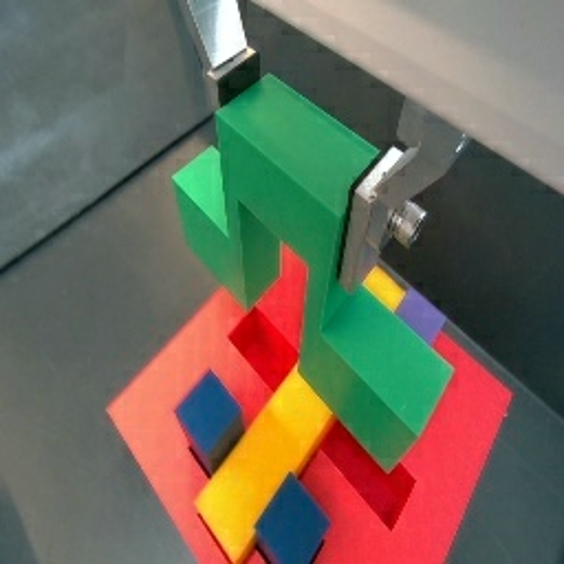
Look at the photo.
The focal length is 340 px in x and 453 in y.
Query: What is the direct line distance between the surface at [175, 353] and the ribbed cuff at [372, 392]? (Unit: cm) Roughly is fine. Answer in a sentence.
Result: I can't find the ribbed cuff in this picture.
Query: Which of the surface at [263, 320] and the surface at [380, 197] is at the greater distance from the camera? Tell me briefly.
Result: Farther: the surface at [263, 320]
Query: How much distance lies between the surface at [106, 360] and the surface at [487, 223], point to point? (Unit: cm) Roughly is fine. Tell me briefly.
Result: About 37 cm apart.
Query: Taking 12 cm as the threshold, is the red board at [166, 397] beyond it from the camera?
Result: yes
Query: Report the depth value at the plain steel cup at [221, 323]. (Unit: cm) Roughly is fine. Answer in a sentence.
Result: I don't see any plain steel cup in this image.
